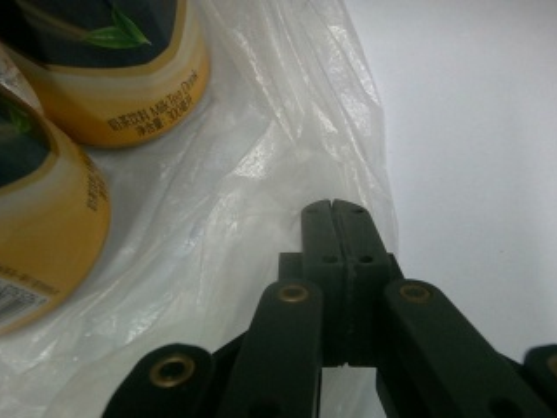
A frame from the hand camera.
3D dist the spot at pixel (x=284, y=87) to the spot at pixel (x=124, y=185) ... 6.3 cm
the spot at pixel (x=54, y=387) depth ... 9.1 cm
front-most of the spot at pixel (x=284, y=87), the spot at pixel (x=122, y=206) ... the spot at pixel (x=122, y=206)
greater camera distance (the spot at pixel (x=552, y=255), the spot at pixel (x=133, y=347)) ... the spot at pixel (x=552, y=255)
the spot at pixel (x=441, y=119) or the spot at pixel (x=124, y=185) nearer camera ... the spot at pixel (x=124, y=185)
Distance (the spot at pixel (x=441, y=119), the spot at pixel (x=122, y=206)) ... 11.4 cm
